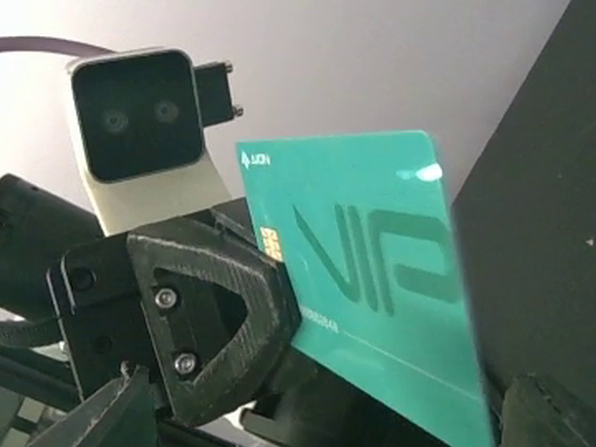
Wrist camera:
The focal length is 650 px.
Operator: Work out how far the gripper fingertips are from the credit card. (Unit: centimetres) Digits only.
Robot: 3.5
